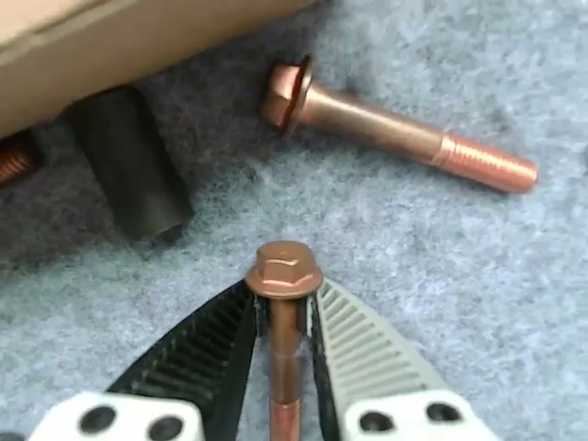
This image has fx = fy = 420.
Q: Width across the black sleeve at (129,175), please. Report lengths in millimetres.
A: Roughly 16 mm
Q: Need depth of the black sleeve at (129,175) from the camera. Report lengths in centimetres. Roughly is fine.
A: Roughly 9 cm
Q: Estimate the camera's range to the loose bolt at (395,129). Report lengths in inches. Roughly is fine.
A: Roughly 4 in
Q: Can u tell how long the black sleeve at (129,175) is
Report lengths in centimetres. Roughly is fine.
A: Roughly 4 cm
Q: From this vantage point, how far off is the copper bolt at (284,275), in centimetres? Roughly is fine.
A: Roughly 10 cm
